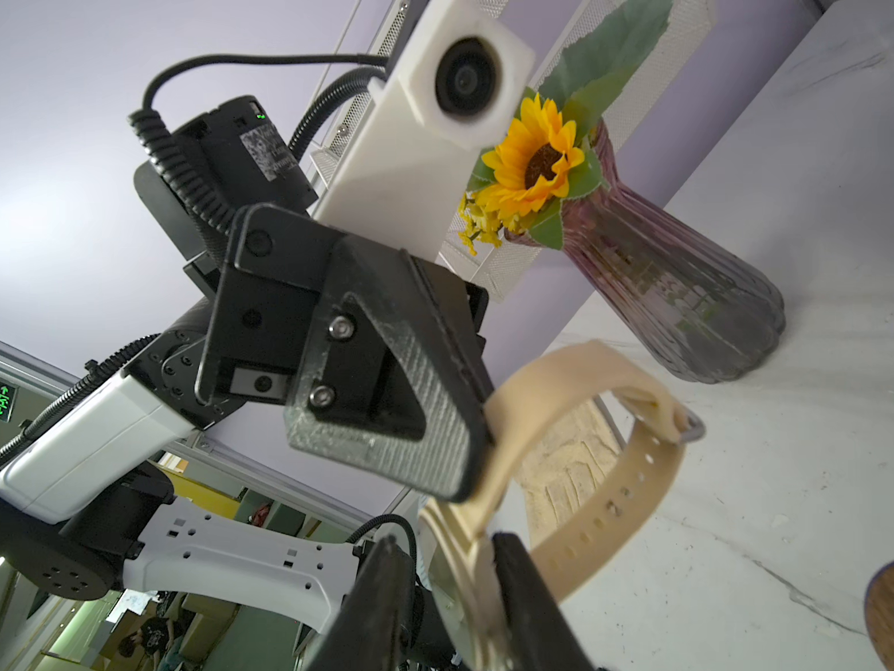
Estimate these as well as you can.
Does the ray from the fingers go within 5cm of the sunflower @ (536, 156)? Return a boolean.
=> False
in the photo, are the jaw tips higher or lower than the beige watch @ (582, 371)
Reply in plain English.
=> The jaw tips are lower in the photo.
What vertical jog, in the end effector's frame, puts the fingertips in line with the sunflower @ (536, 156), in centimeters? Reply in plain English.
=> Move the gripper 7.3cm up.
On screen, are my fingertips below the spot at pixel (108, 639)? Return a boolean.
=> False.
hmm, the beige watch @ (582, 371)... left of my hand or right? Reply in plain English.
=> Should be right.
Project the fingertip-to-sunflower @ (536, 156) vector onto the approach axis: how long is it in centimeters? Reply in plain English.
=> Roughly 21.6cm.
